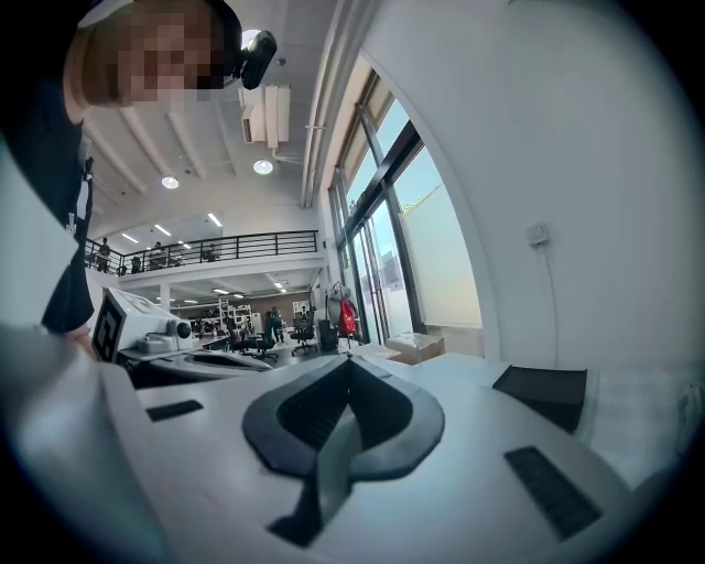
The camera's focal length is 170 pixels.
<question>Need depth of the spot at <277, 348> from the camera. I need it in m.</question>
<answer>roughly 4.33 meters</answer>
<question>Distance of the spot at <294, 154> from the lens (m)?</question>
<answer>roughly 3.86 meters</answer>
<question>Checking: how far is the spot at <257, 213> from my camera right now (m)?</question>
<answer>roughly 4.72 meters</answer>
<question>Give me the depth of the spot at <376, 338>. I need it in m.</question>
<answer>roughly 2.83 meters</answer>
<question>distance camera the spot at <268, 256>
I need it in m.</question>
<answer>roughly 4.69 meters</answer>
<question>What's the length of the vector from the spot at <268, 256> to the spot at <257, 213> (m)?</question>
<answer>roughly 1.51 meters</answer>
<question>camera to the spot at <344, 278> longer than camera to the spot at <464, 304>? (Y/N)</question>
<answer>Y</answer>
